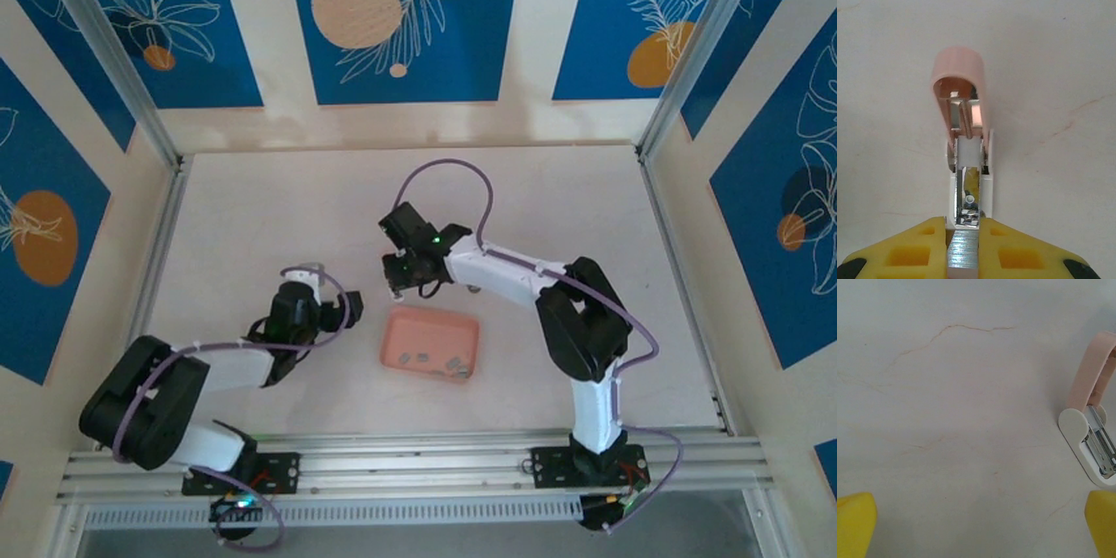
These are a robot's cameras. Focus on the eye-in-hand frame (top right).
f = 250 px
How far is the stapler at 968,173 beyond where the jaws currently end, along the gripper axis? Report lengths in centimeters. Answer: 5.3
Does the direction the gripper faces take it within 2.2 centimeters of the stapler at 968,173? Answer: Yes
